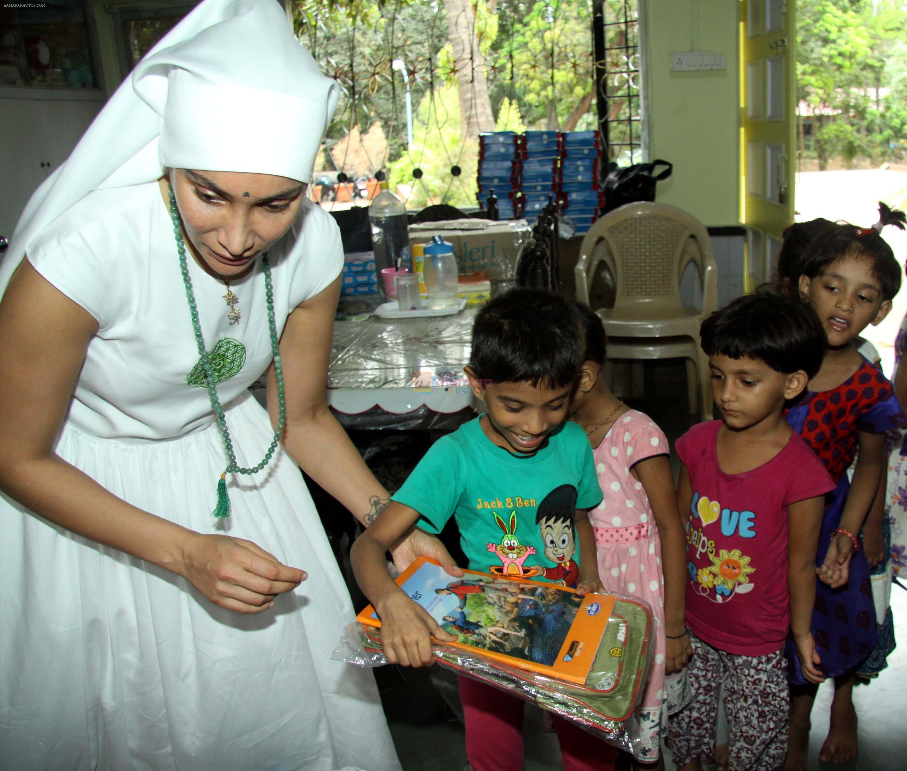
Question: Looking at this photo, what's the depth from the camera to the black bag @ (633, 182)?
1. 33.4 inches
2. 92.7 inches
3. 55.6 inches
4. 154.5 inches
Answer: 4

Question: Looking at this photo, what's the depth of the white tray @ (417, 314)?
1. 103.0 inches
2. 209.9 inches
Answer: 1

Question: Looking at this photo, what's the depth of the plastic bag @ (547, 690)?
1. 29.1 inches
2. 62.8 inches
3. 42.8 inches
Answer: 2

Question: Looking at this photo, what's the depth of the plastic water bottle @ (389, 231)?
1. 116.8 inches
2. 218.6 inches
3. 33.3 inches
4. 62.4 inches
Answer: 1

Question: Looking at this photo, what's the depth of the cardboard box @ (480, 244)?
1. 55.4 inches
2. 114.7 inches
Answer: 2

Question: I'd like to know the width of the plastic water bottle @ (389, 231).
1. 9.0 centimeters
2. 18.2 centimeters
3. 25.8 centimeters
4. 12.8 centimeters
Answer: 1

